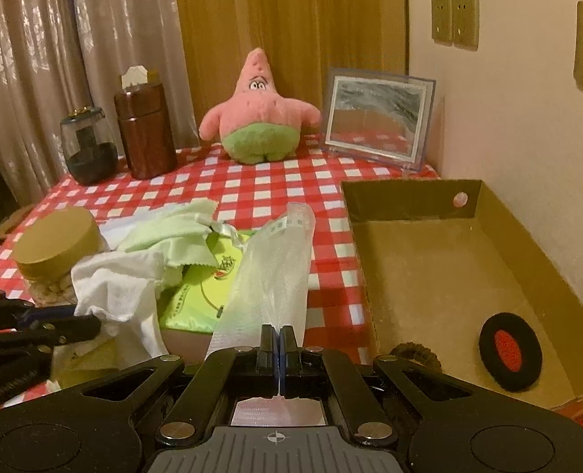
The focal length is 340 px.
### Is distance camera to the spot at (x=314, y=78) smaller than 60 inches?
Yes

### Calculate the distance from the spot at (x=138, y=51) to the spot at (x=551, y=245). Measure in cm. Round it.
Best guess: 169 centimetres.

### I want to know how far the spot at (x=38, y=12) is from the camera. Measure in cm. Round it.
107 centimetres.

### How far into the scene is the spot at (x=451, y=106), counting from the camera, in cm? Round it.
The depth is 51 centimetres.

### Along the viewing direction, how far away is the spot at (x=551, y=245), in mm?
The camera is 290 millimetres from the spot at (x=551, y=245).

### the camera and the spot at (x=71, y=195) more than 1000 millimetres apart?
No

